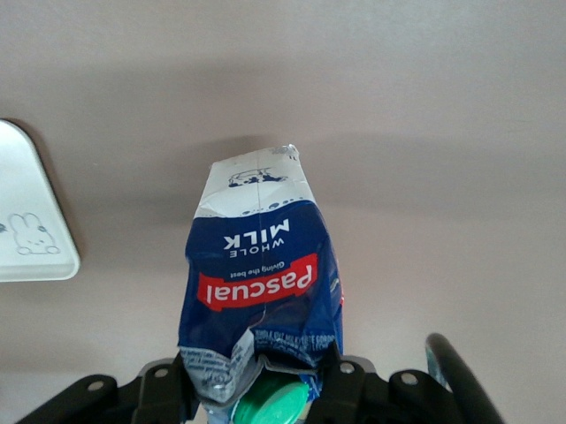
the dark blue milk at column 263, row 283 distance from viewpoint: 5.7 in.
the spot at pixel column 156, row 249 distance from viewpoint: 18.1 in.
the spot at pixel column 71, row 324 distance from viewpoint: 21.1 in.
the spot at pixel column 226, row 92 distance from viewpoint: 14.1 in.
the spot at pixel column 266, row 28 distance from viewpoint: 13.0 in.
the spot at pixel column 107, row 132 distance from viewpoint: 15.2 in.
